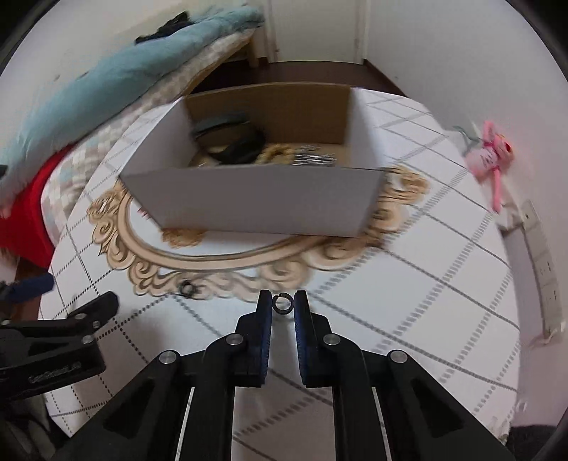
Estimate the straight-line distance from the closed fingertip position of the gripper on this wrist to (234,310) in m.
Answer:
0.037

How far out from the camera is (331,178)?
108mm

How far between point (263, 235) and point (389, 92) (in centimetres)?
167.8

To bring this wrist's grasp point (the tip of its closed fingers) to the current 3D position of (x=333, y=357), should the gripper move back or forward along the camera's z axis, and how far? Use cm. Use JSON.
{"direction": "back", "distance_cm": 6.4}

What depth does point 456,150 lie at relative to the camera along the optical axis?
0.208 meters

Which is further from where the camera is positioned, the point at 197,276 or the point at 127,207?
the point at 127,207

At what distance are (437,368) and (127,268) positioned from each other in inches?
10.29

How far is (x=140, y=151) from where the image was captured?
0.446 feet

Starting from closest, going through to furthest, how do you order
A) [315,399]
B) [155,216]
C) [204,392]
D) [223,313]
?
[204,392]
[315,399]
[223,313]
[155,216]

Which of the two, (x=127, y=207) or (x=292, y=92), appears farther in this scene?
(x=127, y=207)

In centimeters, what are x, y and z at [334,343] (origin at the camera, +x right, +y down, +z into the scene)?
(1.8, 3.6, 6.9)

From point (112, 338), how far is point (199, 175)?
15.5 centimetres

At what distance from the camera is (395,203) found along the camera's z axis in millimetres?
172

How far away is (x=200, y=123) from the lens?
162mm

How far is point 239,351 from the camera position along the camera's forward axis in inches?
2.66

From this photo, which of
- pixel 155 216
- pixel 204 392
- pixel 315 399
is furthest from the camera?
pixel 155 216

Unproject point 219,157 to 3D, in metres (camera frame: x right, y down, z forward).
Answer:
(-0.059, -0.079, 0.190)

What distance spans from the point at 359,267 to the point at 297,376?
8.5 centimetres

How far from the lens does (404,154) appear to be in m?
0.204

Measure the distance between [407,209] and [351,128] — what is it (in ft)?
0.295

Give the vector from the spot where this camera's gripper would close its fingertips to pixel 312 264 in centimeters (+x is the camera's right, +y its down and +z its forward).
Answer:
(2.0, -2.0, 2.3)

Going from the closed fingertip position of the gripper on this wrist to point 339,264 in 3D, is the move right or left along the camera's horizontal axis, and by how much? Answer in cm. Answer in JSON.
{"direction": "right", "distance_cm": 3.9}

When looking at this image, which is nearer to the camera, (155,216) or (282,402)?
(282,402)

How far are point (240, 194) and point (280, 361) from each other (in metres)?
0.106

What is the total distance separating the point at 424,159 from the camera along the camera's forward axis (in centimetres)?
19.9

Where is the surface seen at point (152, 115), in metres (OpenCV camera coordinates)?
(-0.248, -0.240, 0.313)

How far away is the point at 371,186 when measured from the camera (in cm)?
10.9
